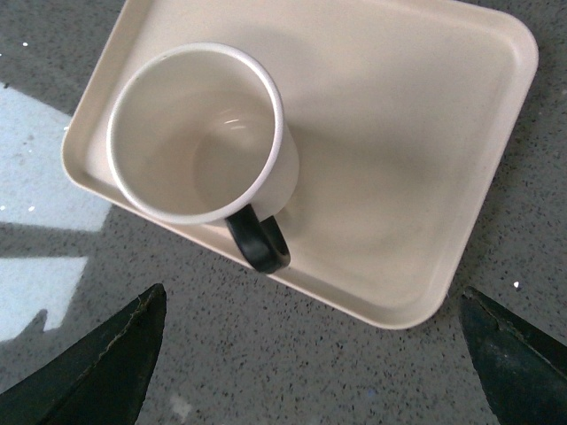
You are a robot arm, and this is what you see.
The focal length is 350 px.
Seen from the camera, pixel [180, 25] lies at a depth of 11.4 in.
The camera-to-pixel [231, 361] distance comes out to 9.7 in.
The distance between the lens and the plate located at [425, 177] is 9.4 in.
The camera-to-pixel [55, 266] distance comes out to 11.1 in.
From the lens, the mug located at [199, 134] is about 10.0 in away.
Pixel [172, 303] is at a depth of 10.3 in.
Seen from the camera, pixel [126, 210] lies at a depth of 11.0 in.
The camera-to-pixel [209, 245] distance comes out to 9.6 in.
